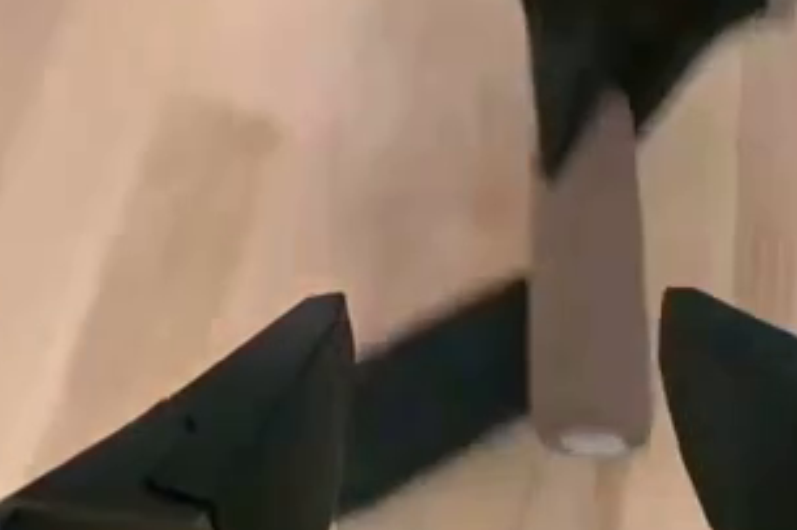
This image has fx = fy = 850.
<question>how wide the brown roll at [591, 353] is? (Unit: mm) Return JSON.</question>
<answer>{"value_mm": 32}</answer>
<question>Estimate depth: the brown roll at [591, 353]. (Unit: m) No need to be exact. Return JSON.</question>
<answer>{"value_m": 0.24}</answer>
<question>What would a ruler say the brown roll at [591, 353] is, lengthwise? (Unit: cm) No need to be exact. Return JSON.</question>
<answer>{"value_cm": 9}</answer>
